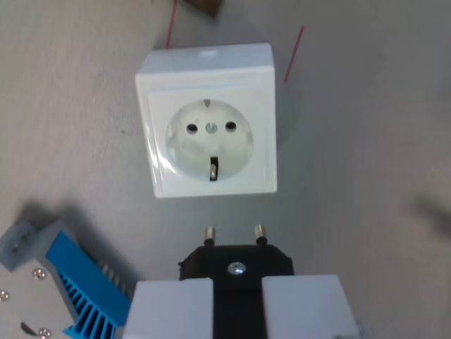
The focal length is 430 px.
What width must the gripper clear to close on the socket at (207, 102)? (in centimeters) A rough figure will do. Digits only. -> 6
